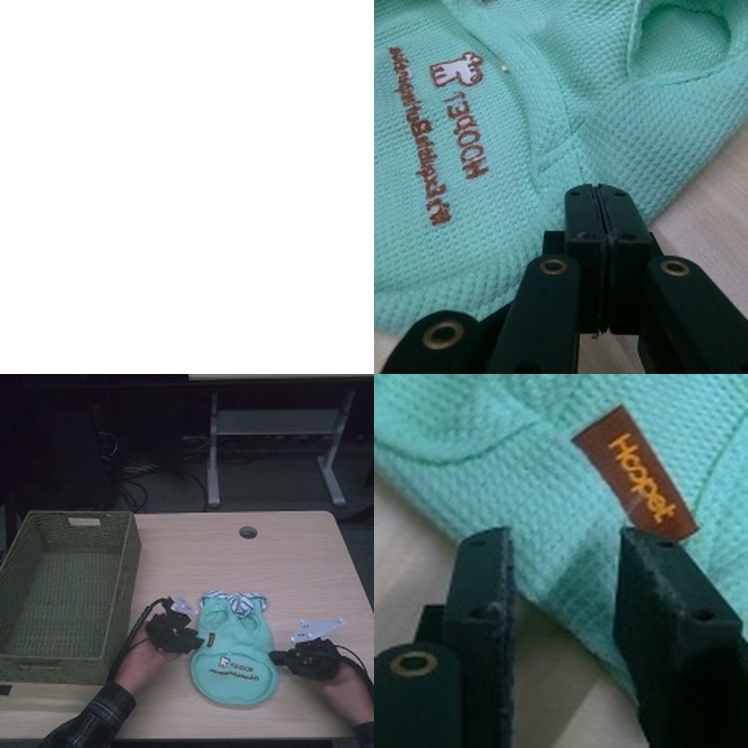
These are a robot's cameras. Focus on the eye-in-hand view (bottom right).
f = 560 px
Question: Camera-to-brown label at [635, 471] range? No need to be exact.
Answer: 11cm.

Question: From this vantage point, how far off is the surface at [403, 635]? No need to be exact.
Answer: 11cm.

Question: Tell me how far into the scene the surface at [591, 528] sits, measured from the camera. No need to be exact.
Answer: 10cm.

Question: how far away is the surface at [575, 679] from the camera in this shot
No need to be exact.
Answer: 12cm.

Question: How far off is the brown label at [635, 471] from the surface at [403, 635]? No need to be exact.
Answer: 6cm.

